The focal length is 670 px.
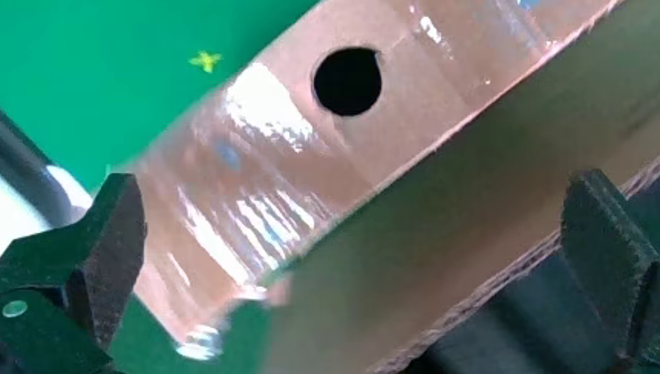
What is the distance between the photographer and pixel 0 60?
1.415 ft

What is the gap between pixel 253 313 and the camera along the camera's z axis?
0.48 metres

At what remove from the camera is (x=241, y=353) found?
496 millimetres

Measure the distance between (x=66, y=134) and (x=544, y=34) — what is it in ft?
1.17

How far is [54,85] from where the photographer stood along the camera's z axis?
1.424 ft

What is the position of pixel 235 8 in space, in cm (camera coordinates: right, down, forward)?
(-5.9, -11.1, 41.0)

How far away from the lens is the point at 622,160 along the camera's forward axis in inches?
9.69

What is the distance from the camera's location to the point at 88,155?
0.45m

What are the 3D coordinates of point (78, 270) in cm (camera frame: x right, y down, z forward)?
(-4.2, 1.4, 11.1)

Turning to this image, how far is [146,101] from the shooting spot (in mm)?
433

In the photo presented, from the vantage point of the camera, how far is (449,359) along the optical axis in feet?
1.52

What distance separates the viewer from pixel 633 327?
0.394ft

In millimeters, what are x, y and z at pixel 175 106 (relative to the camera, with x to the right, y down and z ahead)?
(-101, -53, 432)
